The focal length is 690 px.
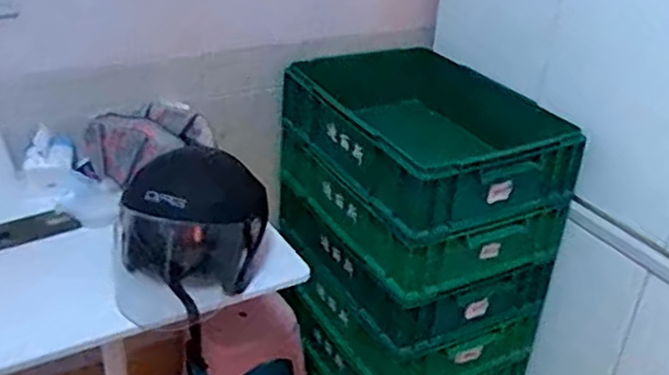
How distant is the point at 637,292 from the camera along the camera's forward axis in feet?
4.63

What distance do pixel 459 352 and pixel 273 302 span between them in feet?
1.54

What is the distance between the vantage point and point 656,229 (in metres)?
1.35

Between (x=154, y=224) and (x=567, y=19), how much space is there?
1.00 m

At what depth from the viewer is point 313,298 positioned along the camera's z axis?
1.77 metres

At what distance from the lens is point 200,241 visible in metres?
1.08

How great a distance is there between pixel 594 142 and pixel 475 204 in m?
0.38

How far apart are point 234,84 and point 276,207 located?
342mm

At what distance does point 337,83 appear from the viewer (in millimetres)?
1780

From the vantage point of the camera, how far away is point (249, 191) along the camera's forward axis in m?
1.07

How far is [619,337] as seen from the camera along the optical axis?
4.867ft

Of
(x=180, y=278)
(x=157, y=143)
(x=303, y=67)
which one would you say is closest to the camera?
(x=180, y=278)

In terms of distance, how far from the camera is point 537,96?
1576mm

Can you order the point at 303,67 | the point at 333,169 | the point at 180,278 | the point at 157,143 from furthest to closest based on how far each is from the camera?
the point at 303,67
the point at 333,169
the point at 157,143
the point at 180,278

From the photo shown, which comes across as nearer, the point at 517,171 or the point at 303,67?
the point at 517,171

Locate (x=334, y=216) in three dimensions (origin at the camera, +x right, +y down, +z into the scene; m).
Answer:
(-0.001, 0.065, 1.568)

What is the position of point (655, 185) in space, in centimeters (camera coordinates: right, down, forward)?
(63.0, -0.4, 135.7)

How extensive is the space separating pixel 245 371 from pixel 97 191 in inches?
25.33

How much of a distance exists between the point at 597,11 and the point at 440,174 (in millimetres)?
548

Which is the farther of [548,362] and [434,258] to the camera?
[548,362]

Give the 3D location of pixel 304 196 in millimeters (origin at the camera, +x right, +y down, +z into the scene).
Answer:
(-70, 21, 1646)

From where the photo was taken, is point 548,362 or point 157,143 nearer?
point 157,143

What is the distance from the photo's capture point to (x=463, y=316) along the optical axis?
1475mm
